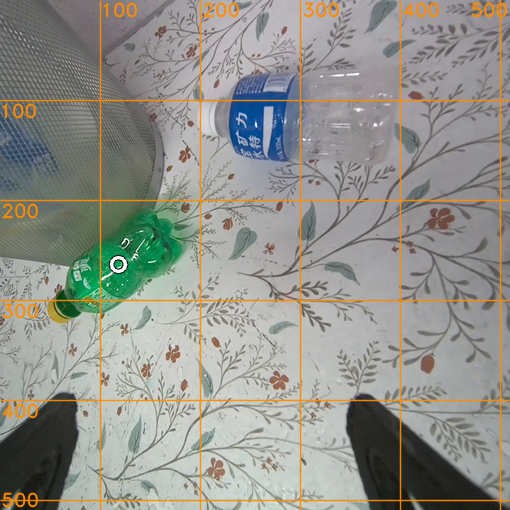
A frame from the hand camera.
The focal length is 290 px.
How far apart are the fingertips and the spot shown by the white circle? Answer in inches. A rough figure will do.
8 inches
